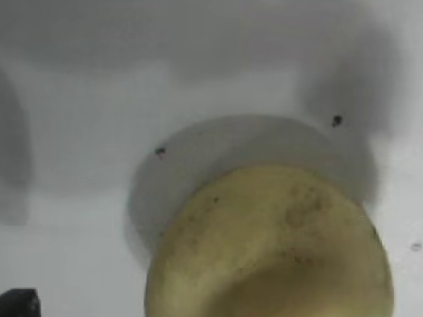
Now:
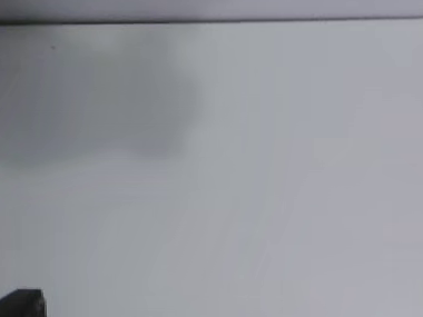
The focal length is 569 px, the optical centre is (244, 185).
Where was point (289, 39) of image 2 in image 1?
out of view
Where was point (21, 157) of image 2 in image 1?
out of view
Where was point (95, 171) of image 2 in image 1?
out of view
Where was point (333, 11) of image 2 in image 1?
out of view
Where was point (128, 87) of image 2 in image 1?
out of view
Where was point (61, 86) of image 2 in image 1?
out of view
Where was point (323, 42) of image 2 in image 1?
out of view
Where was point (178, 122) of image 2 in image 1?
out of view
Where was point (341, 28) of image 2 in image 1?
out of view
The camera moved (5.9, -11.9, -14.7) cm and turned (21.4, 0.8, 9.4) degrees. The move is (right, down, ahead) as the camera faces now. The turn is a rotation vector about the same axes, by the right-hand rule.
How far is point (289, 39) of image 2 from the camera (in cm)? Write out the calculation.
Same point in image 1: out of view, so can't triangulate
Depth by eye ~ 30.4 cm
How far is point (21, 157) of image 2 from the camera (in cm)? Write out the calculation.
Same point in image 1: out of view, so can't triangulate
Depth by eye ~ 29.6 cm
